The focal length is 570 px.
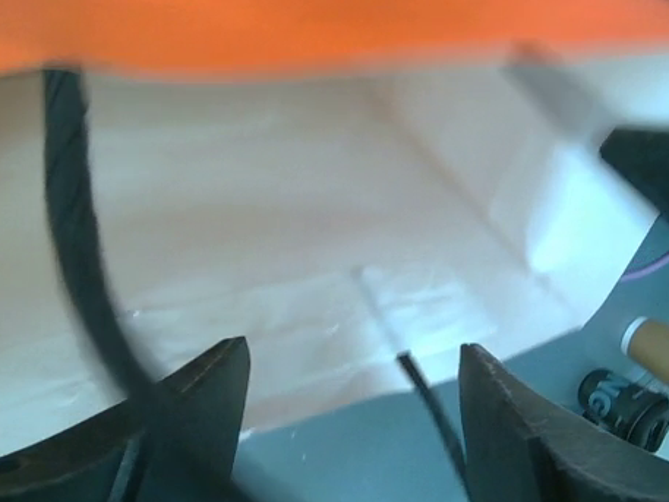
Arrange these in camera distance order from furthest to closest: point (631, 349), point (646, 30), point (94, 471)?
point (631, 349) → point (646, 30) → point (94, 471)

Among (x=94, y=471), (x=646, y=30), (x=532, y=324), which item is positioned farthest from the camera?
(x=532, y=324)

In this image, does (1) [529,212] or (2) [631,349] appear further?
(2) [631,349]

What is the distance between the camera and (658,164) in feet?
0.52

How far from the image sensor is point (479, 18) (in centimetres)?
14.4

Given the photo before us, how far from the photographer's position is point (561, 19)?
5.51 inches

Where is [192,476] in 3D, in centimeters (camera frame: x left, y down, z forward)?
(2.6, 4.1, 10.7)

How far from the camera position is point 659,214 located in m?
0.17

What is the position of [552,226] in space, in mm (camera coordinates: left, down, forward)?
(-80, -9, 203)

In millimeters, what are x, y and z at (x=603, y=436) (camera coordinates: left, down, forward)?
(-39, 27, 80)

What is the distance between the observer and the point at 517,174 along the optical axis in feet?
0.71

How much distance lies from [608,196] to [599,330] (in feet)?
2.08

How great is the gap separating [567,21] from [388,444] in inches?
21.06

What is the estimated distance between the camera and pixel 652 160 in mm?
159

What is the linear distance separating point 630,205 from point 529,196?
0.04m

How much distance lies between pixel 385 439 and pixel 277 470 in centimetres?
12.5

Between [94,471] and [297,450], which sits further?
[297,450]

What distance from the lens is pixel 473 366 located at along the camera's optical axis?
4.94 inches

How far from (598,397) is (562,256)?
2.062ft

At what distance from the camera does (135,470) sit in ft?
0.27

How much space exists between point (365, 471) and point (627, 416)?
0.35 m

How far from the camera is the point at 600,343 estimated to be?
29.85 inches
